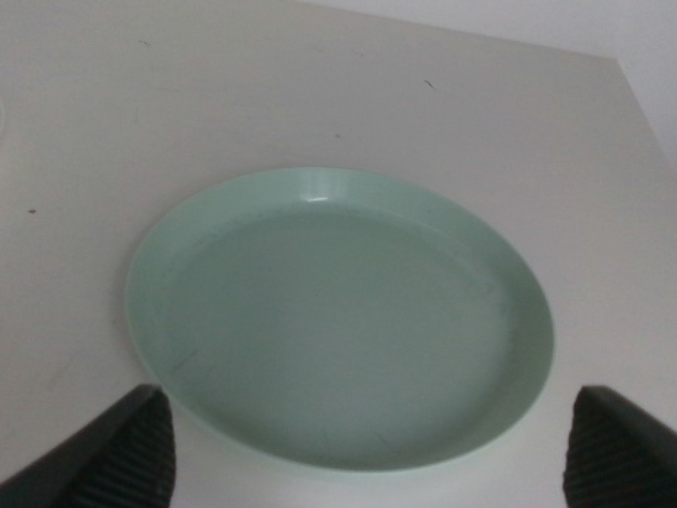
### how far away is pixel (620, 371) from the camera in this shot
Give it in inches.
12.4 in

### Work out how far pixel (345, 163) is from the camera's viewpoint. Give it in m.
0.412 m

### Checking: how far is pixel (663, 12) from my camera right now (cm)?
57.4 cm

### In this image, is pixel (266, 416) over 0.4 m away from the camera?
No

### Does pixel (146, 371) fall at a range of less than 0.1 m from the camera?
No

